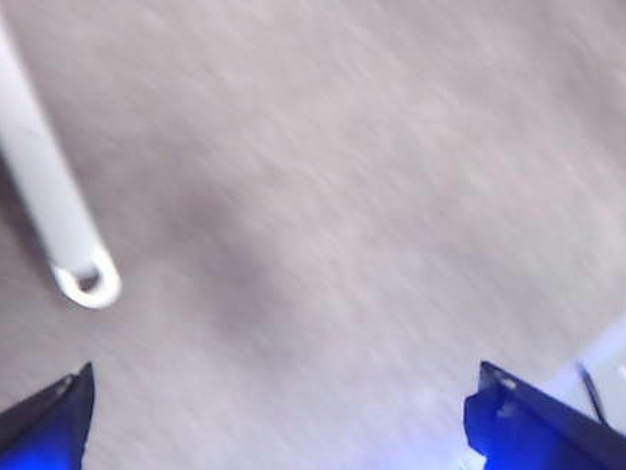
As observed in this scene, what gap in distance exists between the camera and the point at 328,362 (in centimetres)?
27.2

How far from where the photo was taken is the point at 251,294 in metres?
0.270

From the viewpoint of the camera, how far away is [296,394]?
0.264 meters

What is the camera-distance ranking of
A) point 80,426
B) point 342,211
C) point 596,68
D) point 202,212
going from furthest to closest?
point 596,68
point 342,211
point 202,212
point 80,426

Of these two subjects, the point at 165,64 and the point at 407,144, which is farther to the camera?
the point at 407,144

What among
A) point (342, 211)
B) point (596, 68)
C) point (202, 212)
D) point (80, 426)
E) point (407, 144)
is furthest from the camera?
point (596, 68)

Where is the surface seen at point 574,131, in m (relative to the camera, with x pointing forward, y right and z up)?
(0.349, 0.135, 0.053)

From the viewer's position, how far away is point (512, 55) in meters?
0.350

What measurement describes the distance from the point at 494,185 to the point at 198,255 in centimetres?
15.0

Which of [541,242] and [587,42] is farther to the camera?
[587,42]

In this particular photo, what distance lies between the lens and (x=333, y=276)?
0.284m

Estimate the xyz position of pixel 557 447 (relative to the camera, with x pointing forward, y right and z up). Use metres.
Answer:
(0.101, 0.037, -0.033)

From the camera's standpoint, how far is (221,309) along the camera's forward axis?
0.265 meters

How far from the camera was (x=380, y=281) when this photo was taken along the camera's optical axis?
0.953ft

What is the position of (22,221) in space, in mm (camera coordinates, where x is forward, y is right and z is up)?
(250, -112, 5)

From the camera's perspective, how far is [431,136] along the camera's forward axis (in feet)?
1.052

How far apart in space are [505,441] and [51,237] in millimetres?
189

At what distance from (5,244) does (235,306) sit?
3.61 inches

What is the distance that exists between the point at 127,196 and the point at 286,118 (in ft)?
0.265

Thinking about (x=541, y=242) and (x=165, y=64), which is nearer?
(x=165, y=64)

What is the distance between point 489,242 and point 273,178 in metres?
0.108

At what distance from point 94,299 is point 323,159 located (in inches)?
4.65

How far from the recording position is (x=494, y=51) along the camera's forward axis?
34.7 cm
